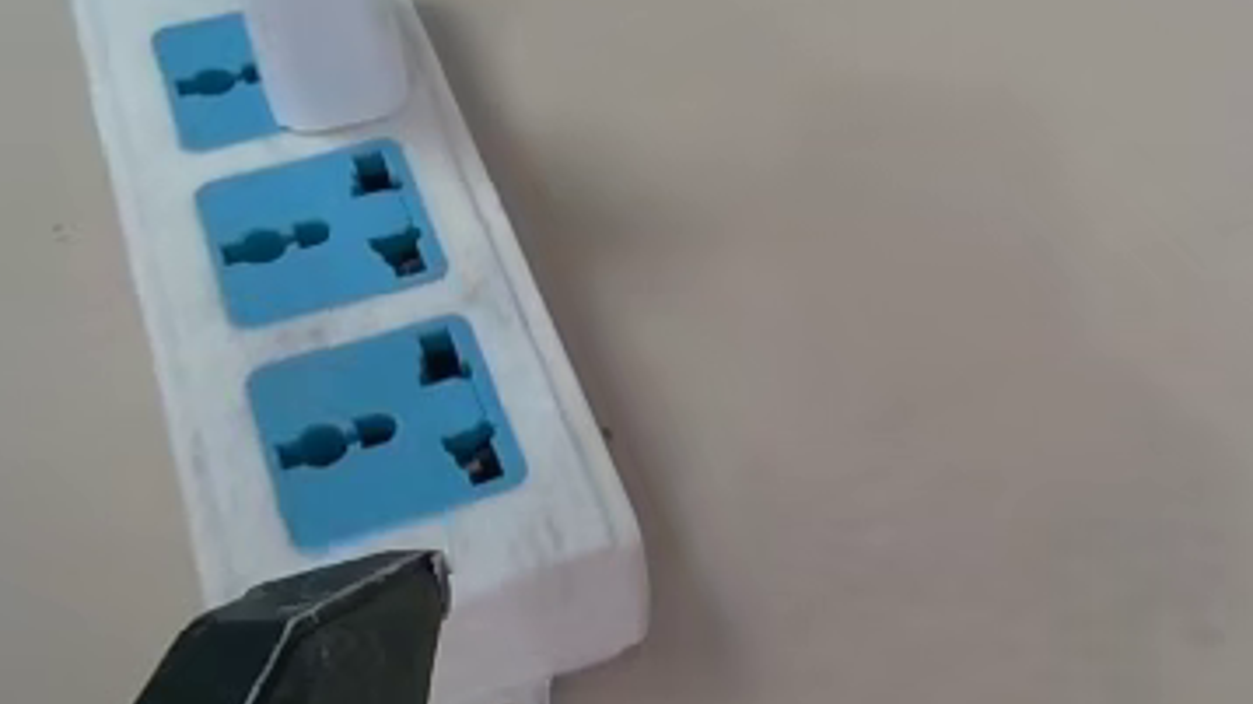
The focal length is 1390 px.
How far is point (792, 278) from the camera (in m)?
0.266
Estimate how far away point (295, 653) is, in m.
0.074
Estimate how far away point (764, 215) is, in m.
0.275
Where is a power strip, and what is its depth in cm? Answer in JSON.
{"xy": [362, 359], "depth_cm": 20.3}
